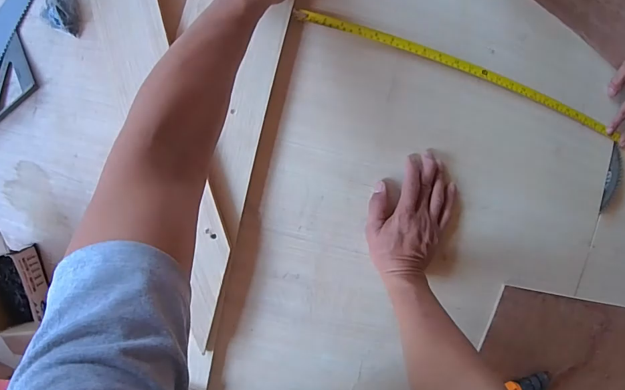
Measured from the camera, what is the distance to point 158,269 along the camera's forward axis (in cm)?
23.0

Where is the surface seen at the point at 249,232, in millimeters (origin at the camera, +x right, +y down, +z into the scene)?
(-91, 54, 589)

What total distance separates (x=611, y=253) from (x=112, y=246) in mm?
829

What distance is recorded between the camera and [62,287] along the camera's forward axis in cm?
21.3

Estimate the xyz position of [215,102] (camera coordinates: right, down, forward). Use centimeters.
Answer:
(-8.9, -8.6, 36.9)

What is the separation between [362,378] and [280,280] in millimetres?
225

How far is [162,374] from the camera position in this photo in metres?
0.20

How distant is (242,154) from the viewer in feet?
1.82

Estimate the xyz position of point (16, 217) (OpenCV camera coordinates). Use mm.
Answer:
(-493, 38, 560)

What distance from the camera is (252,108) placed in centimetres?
54.9

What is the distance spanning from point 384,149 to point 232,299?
12.54 inches

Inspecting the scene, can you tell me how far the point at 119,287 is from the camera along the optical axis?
210mm

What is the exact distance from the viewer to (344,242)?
0.61 m

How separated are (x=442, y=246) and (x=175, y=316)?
0.48 metres

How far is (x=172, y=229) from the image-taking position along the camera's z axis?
0.856 ft

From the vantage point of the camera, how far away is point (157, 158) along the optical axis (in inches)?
11.66

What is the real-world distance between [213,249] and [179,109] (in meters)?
0.27
